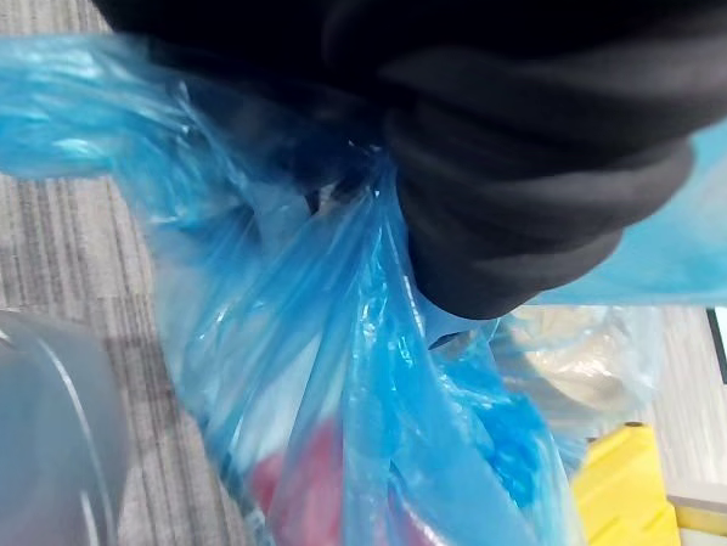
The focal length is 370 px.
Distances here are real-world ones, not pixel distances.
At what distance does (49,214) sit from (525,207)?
0.652 metres

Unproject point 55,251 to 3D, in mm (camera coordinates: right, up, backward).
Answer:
(-421, 29, -513)

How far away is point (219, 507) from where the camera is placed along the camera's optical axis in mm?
559

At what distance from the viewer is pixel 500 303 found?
0.258 ft

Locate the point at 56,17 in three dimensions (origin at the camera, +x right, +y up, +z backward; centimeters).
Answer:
(-46.6, 38.7, -57.4)

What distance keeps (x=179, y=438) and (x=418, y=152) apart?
615mm

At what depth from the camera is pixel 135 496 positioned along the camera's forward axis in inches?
19.37

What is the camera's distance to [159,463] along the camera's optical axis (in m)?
0.521

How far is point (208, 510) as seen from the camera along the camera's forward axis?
0.549 meters

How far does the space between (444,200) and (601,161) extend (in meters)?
0.024

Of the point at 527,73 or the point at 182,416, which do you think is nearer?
the point at 527,73

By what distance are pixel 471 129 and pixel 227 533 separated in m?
0.693

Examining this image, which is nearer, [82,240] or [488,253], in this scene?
[488,253]

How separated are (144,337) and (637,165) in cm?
62.2

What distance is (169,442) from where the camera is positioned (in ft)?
1.756

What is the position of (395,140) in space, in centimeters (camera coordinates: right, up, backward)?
(0.6, 2.4, -6.7)

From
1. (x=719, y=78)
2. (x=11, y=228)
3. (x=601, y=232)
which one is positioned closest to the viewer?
(x=719, y=78)

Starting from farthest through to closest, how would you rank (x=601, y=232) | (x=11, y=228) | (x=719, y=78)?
(x=11, y=228) > (x=601, y=232) > (x=719, y=78)

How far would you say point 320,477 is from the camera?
0.111m

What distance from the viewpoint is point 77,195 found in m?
0.541

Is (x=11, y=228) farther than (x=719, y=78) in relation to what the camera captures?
Yes

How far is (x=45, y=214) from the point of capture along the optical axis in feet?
1.695

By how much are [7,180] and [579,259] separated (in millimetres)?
682
